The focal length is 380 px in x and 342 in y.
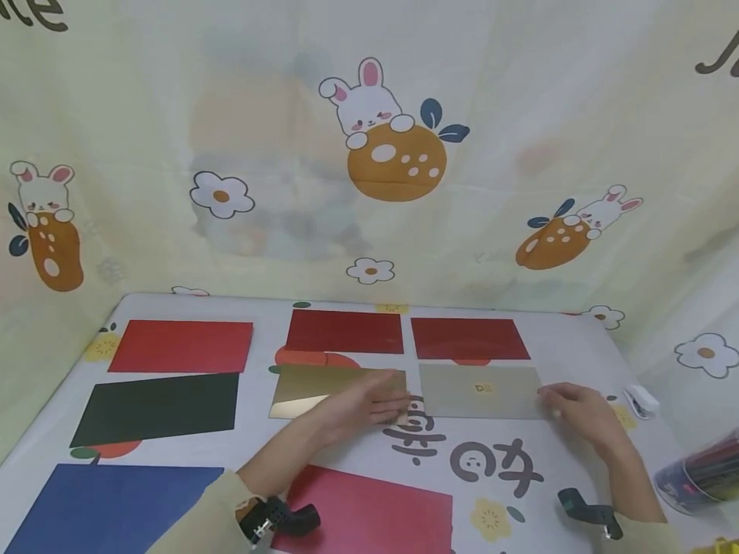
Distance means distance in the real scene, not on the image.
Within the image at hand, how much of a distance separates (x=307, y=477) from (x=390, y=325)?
1.124ft

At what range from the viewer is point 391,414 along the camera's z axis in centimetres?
57.7

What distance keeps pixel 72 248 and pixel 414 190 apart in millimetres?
548

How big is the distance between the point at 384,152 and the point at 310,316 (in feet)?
1.358

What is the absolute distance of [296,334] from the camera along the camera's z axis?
734 millimetres

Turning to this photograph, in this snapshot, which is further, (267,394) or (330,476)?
(267,394)

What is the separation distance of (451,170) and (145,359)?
599mm

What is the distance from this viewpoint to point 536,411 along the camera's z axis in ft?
2.091

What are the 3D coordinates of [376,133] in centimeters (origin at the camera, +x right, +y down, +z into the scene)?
(0.9, -20.1, 47.7)

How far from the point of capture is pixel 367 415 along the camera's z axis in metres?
0.551

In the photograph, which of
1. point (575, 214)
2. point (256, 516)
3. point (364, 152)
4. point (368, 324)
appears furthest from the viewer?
point (368, 324)

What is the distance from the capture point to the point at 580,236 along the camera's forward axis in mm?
652

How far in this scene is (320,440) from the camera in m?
0.472

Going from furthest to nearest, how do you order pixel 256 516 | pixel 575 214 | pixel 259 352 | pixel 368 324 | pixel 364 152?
pixel 368 324, pixel 259 352, pixel 575 214, pixel 364 152, pixel 256 516

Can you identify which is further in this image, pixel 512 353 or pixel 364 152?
pixel 512 353

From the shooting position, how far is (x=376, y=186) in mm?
544

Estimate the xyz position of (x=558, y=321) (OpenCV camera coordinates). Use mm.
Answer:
(411, 109, 819)

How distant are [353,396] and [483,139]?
0.406 m

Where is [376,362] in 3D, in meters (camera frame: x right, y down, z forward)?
(0.012, 0.174, 0.692)

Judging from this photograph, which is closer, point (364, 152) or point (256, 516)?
point (256, 516)

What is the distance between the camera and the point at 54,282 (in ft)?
1.799

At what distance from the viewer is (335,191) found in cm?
55.5

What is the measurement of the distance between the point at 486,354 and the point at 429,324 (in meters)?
0.128
